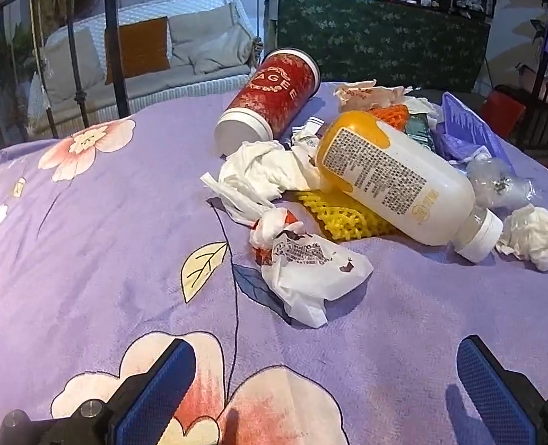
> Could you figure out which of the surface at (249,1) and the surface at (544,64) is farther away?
the surface at (249,1)
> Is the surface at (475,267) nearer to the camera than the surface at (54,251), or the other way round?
the surface at (475,267)
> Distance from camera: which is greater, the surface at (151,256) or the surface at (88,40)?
the surface at (88,40)
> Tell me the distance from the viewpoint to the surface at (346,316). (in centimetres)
17.4 centimetres
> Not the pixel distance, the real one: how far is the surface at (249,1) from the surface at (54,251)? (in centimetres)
260.3 centimetres
